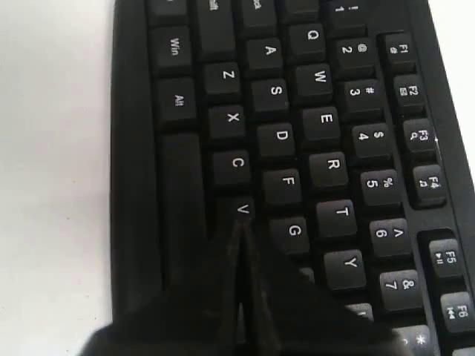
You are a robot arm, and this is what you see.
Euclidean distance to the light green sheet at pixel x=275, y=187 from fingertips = Not visible
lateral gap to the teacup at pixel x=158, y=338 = Not in the image
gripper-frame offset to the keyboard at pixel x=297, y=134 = Right: 0.9 inches, up: 1.3 inches and forward: 1.7 inches
